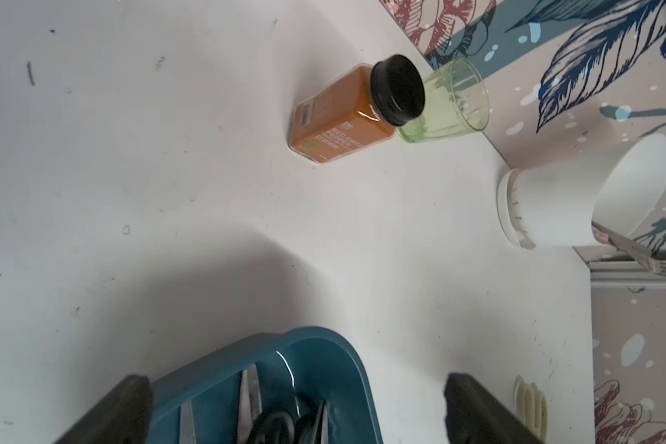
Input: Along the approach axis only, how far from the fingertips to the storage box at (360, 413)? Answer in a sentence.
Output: The gripper's remaining advance to be level with the storage box at (360, 413) is 7.4 cm.
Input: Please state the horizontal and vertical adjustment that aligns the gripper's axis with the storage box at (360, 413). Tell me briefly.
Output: Move the gripper 3.9 cm right and 13.0 cm down.
